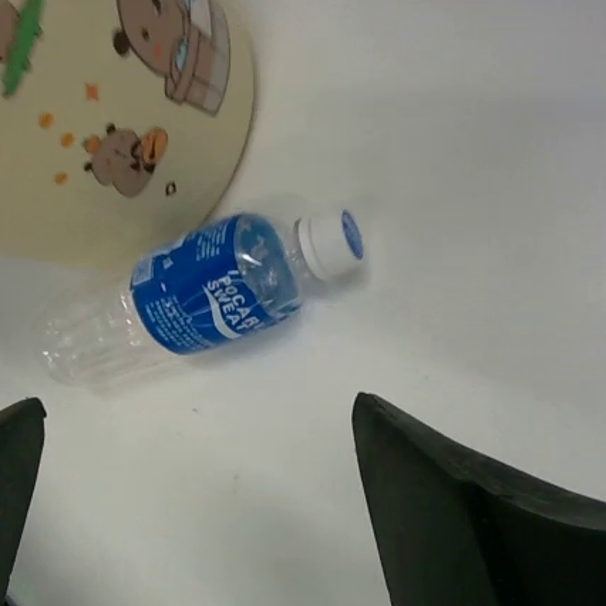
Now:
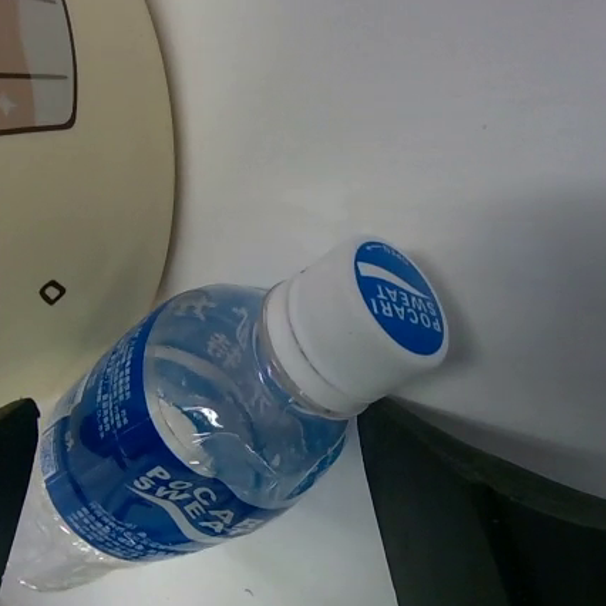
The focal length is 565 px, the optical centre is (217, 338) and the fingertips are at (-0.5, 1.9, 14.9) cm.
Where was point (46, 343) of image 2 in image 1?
[152, 216]
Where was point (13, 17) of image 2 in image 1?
[212, 59]
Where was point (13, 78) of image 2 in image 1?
[203, 84]
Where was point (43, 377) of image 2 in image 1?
[135, 237]
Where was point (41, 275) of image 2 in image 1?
[172, 178]
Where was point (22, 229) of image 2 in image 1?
[178, 151]
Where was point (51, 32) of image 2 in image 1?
[222, 71]
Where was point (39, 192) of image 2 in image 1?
[191, 137]
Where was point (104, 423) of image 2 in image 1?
[201, 253]
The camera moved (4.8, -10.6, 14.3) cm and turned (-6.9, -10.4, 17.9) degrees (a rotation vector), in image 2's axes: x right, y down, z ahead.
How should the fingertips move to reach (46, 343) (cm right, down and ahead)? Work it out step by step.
Match in image 1: (152, 216)
Lens distortion: small
With the camera's turn undone = (152, 216) rotated by (6.9, 10.4, -17.9) degrees = (207, 156)
Shift in y = 156 - 343 = -187 px
Pixels from centre = 156 - 338 = -182 px
Depth = (focal length * move down - pixels from centre * move ahead) / shift = (565 * (-10.6) - (-182) * 14.3) / (-187) = (-5989 - (-2602.6)) / (-187) = -3386.4 / (-187) = 18.1 cm
Right of the camera = (x - centre x) * depth / focal length = (46 - 217) * 18.1 / 565 = -5.5 cm
Down from the camera = (y - centre y) * depth / focal length = (343 - 338) * 18.1 / 565 = 0.2 cm
From the fingertips = (right, down, depth) - fingertips = (-5.5, 0.2, 18.1) - (-0.5, 1.9, 14.9) = (-5.0, -1.7, 3.2) cm
If I closed now, would that point be between the fingertips? no
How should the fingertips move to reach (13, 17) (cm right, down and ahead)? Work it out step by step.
Match in image 1: (212, 59)
Lens distortion: small
With the camera's turn undone = (212, 59) rotated by (6.9, 10.4, -17.9) degrees = (214, -31)
Shift in x = 214 - 13 = 201 px
Pixels from centre = 214 - 217 = -3 px
Depth = (focal length * move right - pixels from centre * move ahead) / shift = (565 * 4.8 - (-3) * 14.3) / 201 = (2712 - (-42.9)) / 201 = 2754.9 / 201 = 13.7 cm
Right of the camera = (x - centre x) * depth / focal length = (13 - 217) * 13.7 / 565 = -4.9 cm
Down from the camera = (y - centre y) * depth / focal length = (17 - 338) * 13.7 / 565 = -7.8 cm
From the fingertips = (right, down, depth) - fingertips = (-4.9, -7.8, 13.7) - (-0.5, 1.9, 14.9) = (-4.4, -9.7, -1.2) cm
If I closed now, would that point be between the fingertips? no
